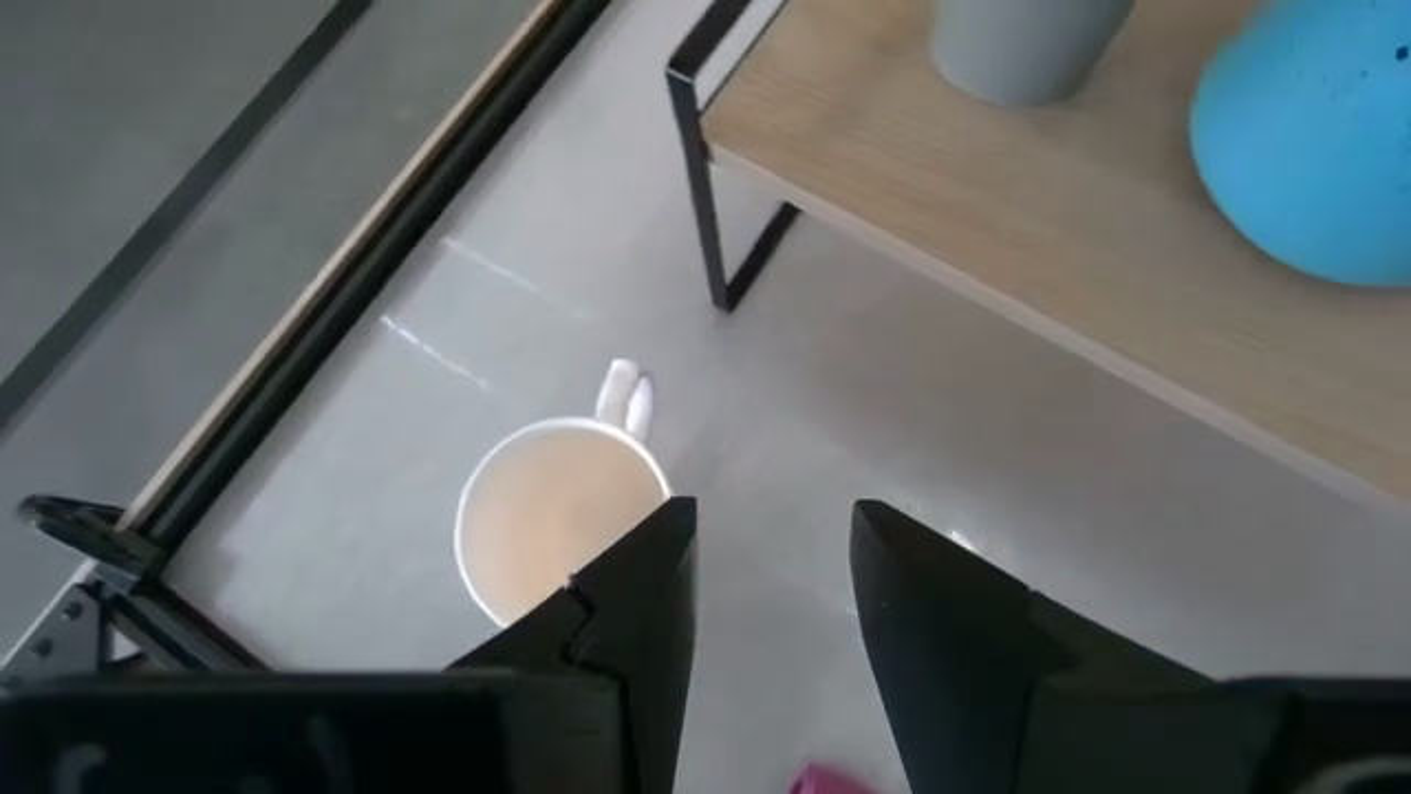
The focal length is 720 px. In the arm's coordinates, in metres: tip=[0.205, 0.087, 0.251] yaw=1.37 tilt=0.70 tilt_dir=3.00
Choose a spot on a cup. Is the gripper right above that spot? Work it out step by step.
Cup: at (1017, 47)
Spot straight below the gripper: (762, 623)
Gap right in the image ≈ 0.084 m
Gap up in the image ≈ 0.162 m
Image right, in the arm's axes = (cos(yaw), sin(yaw)) = (cos(1.37), sin(1.37)) = (0.199, 0.980)
Image up, in the arm's axes = (-sin(yaw), cos(yaw)) = (-0.980, 0.199)
Move = gap right × image right + gap up × image up = 0.084 × (0.199, 0.980) + 0.162 × (-0.980, 0.199) = (-0.142, 0.115) m
Target = tip + move = (0.205, 0.087) + (-0.142, 0.115) = (0.063, 0.202) m
Length of the move = √((-0.142)² + 0.115²) = 0.183 m
Lined up (within 0.02 m)? 0.183 ≥ 0.02, so no
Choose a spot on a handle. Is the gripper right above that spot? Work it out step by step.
Handle: at (629, 393)
Spot straight below the gripper: (762, 623)
Gap right in the image ≈ -0.054 m
Gap up in the image ≈ 0.089 m
Image right, in the arm's axes = (cos(yaw), sin(yaw)) = (cos(1.37), sin(1.37)) = (0.199, 0.980)
Image up, in the arm's axes = (-sin(yaw), cos(yaw)) = (-0.980, 0.199)
Move = gap right × image right + gap up × image up = -0.054 × (0.199, 0.980) + 0.089 × (-0.980, 0.199) = (-0.098, -0.035) m
Target = tip + move = (0.205, 0.087) + (-0.098, -0.035) = (0.107, 0.052) m
Length of the move = √((-0.098)² + (-0.035)²) = 0.104 m
Lined up (within 0.02 m)? 0.104 ≥ 0.02, so no
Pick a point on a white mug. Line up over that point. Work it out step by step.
White mug: at (565, 486)
Spot straight below the gripper: (762, 623)
Gap right in the image ≈ -0.078 m
Gap up in the image ≈ 0.049 m
Image right, in the arm's axes = (cos(yaw), sin(yaw)) = (cos(1.37), sin(1.37)) = (0.199, 0.980)
Image up, in the arm's axes = (-sin(yaw), cos(yaw)) = (-0.980, 0.199)
Move = gap right × image right + gap up × image up = -0.078 × (0.199, 0.980) + 0.049 × (-0.980, 0.199) = (-0.064, -0.067) m
Target = tip + move = (0.205, 0.087) + (-0.064, -0.067) = (0.141, 0.020) m
Length of the move = √((-0.064)² + (-0.067)²) = 0.093 m
Already lined up (within 0.02 m)? 0.093 ≥ 0.02, so no
